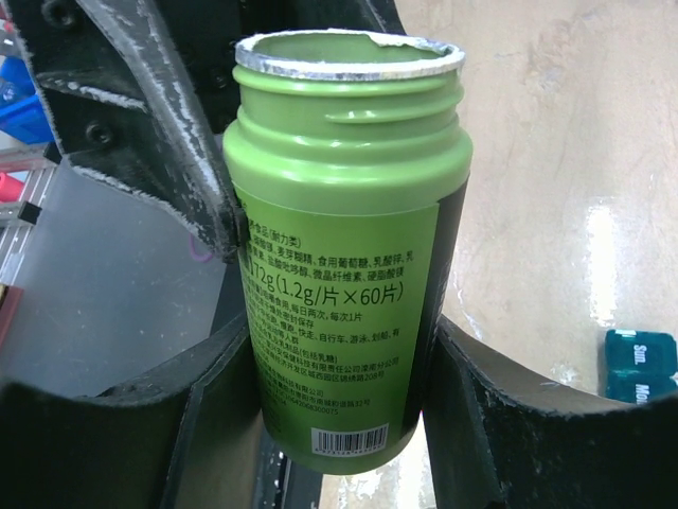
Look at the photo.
Tell me the distance from the viewpoint to the surface at (134, 87). Round it. Tell me briefly.
Estimated at 10cm.
Estimate how far from the lens the surface at (397, 62) is. Round it. Answer in a sentence.
It's 9cm away.
Find the depth of the surface at (524, 84). Round it. Tell me briefly.
40cm.
Can you tell how far the surface at (219, 350) is from the camera? Round it. Tell me briefly.
10cm or so.
What's the depth of the surface at (52, 315) in this frame? Round it. Answer in a sentence.
The surface at (52, 315) sits about 56cm away.
I need to know: is the surface at (97, 187) nearer the camera than the surface at (160, 38) is? Write 1 for yes and 0 for no.
0
